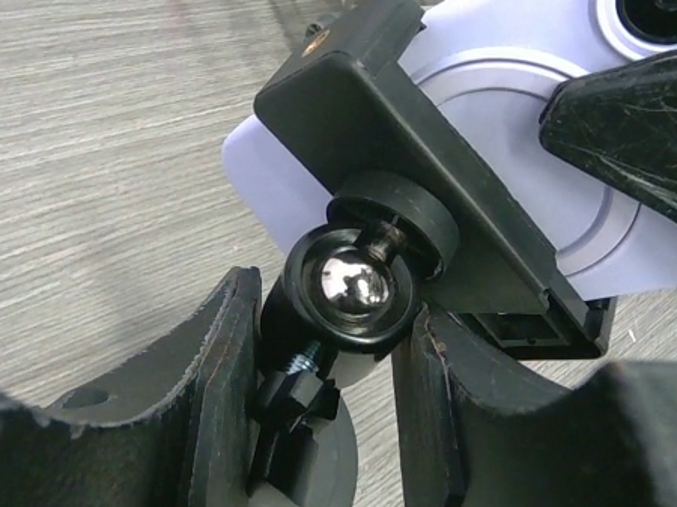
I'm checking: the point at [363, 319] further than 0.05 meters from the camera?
Yes.
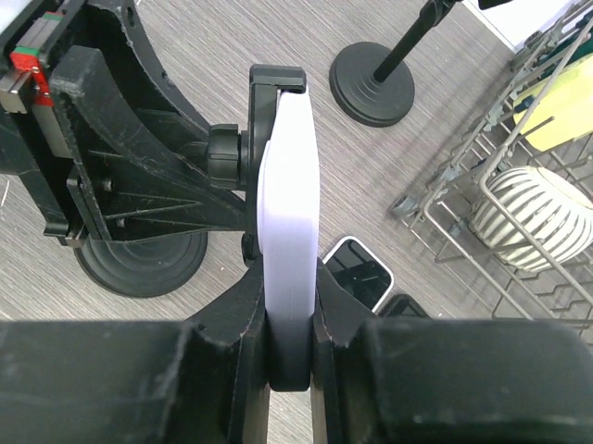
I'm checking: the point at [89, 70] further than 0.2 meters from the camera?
No.
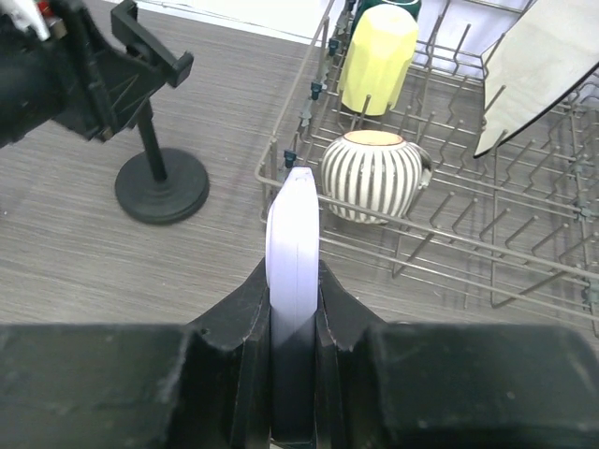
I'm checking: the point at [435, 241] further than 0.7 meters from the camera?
No.
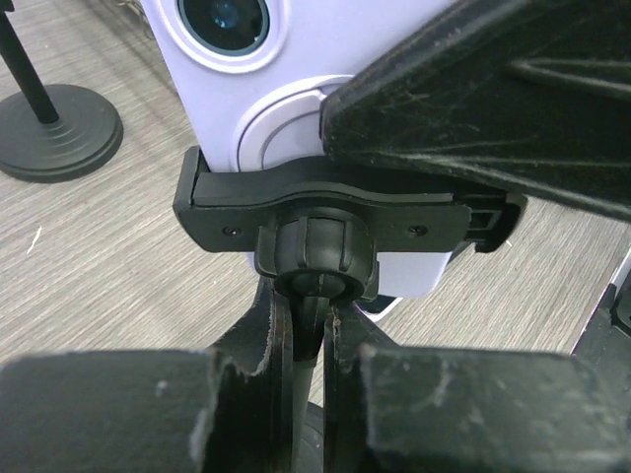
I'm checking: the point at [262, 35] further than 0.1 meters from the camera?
No.
